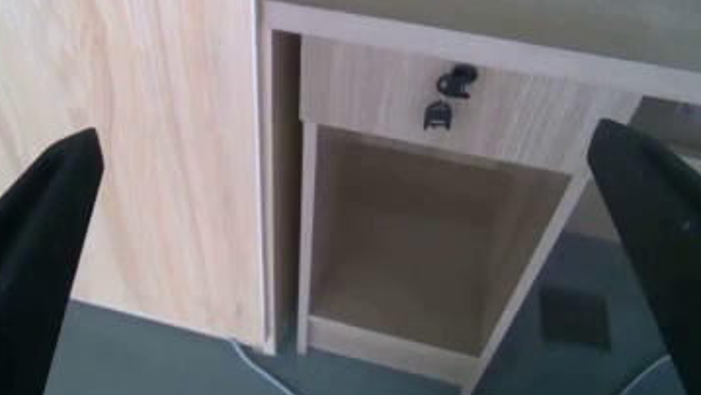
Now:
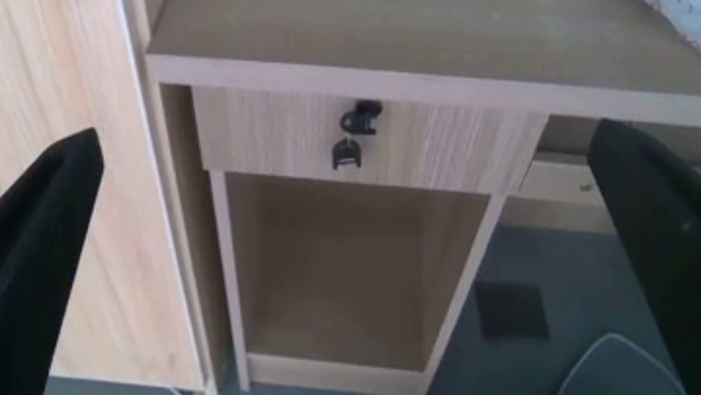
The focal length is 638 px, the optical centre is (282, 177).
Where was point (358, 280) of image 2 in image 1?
[424, 263]
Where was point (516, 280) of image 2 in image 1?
[584, 289]
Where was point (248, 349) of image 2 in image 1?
[311, 311]
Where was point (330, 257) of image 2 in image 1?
[400, 237]
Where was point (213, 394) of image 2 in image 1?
[271, 352]
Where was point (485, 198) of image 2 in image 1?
[566, 179]
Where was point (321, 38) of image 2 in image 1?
[428, 2]
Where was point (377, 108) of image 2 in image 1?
[473, 74]
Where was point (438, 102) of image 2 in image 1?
[533, 72]
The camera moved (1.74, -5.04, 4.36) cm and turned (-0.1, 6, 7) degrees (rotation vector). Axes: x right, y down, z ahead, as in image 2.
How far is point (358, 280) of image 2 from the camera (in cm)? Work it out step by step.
Same point in image 1: (424, 263)
Lens distortion: small
Corrected for the turn = (424, 263) rotated by (0.1, -6, -7) degrees = (364, 247)
Shift in y = 247 - 280 = -33 px
Pixels from centre = 247 - 177 = 70 px
Depth = (focal length × move down - pixels from centre × move ahead) / shift = (638 × (-5.04) - 70 × 4.36) / (-33) = (-3215.52 - 305.2) / (-33) = -3520.72 / (-33) = 106.7 cm
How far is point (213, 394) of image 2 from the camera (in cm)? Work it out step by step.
Same point in image 1: (271, 352)
Lens distortion: small
Corrected for the turn = (271, 352) rotated by (0.1, -6, -7) degrees = (226, 356)
Shift in y = 356 - 394 = -38 px
Pixels from centre = 356 - 177 = 179 px
Depth = (focal length × move down - pixels from centre × move ahead) / shift = (638 × (-5.04) - 179 × 4.36) / (-38) = (-3215.52 - 780.44) / (-38) = -3995.96 / (-38) = 105.2 cm
